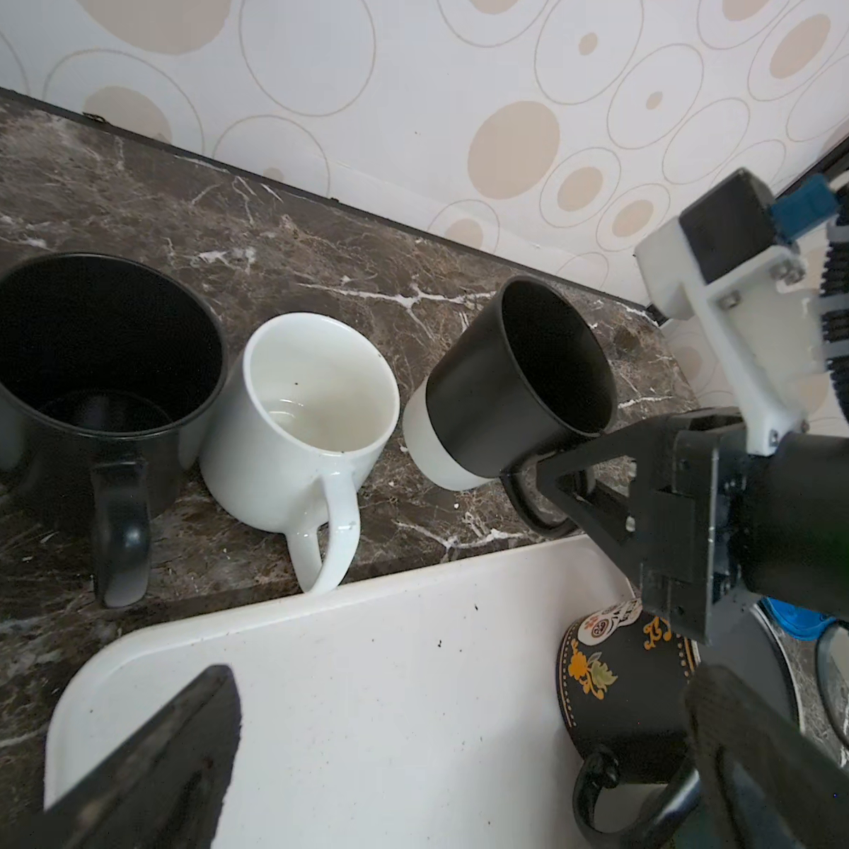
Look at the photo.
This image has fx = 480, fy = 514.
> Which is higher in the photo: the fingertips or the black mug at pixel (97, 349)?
The black mug at pixel (97, 349)
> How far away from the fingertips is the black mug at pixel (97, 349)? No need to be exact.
9 inches
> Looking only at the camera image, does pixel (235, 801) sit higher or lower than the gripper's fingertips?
Lower
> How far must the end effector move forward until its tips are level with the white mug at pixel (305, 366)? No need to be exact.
8 inches
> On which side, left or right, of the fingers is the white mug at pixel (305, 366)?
Left
